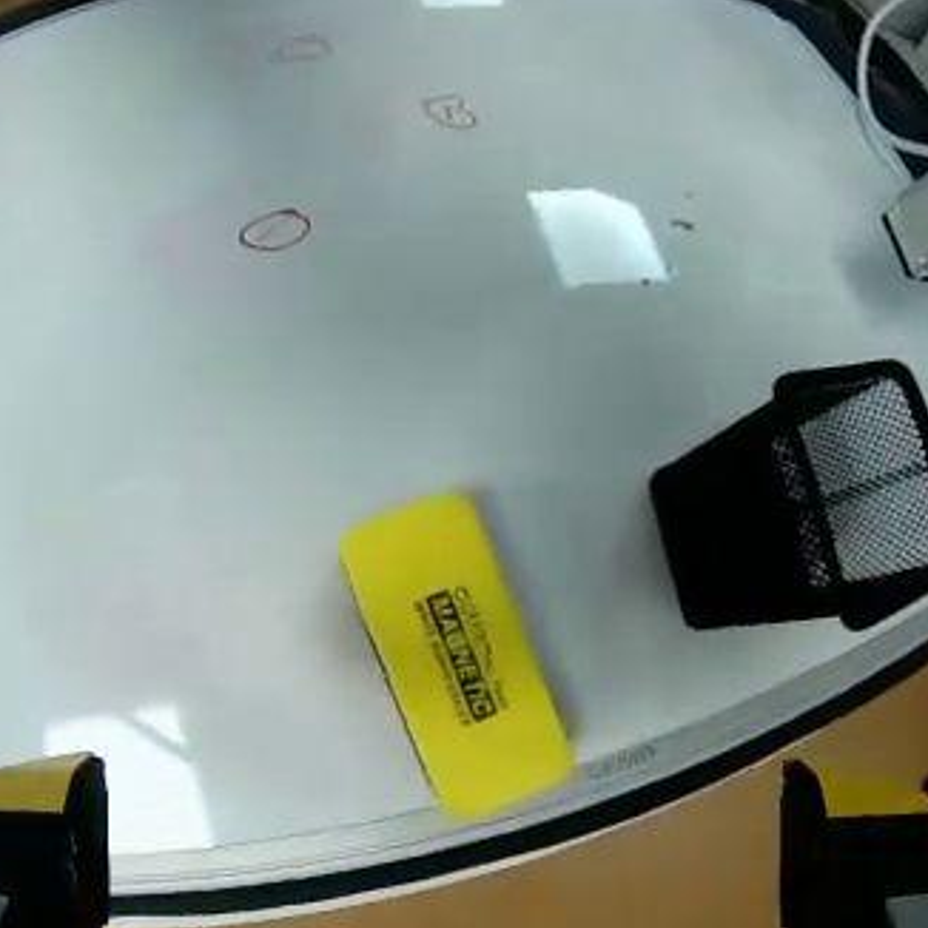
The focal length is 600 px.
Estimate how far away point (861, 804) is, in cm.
6.7
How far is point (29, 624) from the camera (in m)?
0.199
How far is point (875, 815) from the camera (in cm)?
6.3
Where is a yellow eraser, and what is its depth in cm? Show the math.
Position in the image: (419, 565)
Edges: (388, 682), (523, 628)
Size in pixels = √((523 - 388)² + (682 - 628)²) = 145 px
Actual size ≈ 4.9 cm
Distance from the camera = focal length × actual size / size in pixels = 600 × 4.9 / 145 = 20.3 cm
